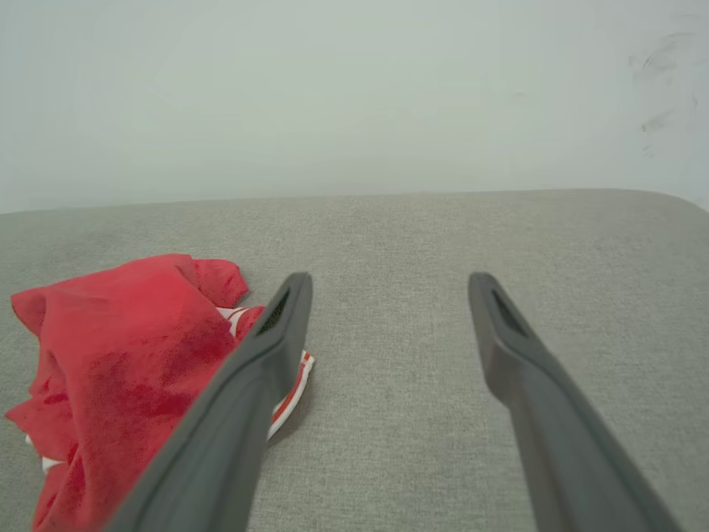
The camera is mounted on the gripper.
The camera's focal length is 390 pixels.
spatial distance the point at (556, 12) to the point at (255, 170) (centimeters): 50.3
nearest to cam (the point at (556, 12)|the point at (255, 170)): point at (556, 12)
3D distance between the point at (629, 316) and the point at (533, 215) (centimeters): 15.5
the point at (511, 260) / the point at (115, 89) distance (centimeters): 64.9
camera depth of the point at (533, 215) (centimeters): 40.1
